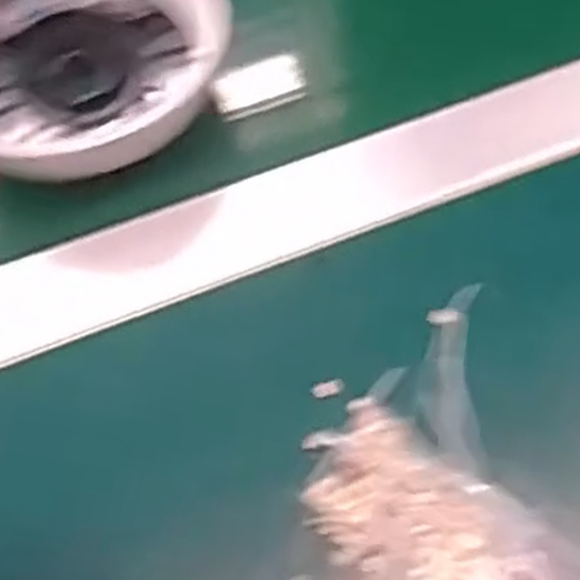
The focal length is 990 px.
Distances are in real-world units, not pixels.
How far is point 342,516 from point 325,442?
0.081 feet

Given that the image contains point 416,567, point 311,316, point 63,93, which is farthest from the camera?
point 63,93

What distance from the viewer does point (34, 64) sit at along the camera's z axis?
41.4 cm

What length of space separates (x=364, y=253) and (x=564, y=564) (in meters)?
0.132

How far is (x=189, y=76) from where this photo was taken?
0.388 metres

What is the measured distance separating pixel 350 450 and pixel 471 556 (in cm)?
5.2

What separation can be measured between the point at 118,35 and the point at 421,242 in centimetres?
15.9

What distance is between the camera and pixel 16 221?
0.447 meters

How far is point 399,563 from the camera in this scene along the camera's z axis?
0.316 meters

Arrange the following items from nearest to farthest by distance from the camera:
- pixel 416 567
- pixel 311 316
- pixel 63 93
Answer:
pixel 416 567
pixel 311 316
pixel 63 93

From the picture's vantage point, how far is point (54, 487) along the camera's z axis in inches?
13.43

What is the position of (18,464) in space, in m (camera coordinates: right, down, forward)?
(-0.090, 0.058, 0.341)

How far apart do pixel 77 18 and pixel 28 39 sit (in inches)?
0.97

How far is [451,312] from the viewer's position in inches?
14.09

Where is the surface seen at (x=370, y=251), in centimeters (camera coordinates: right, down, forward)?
(3.1, -1.5, 37.6)

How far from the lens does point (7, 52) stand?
1.370 ft

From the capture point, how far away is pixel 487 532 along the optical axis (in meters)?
0.317

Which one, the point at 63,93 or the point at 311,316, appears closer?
the point at 311,316

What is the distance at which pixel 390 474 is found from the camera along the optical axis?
1.086 ft

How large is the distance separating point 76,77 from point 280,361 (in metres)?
0.150

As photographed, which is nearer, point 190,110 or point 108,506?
point 108,506

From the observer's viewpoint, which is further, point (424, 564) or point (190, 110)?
point (190, 110)

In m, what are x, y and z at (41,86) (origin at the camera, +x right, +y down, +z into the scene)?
(-0.101, -0.083, 0.409)
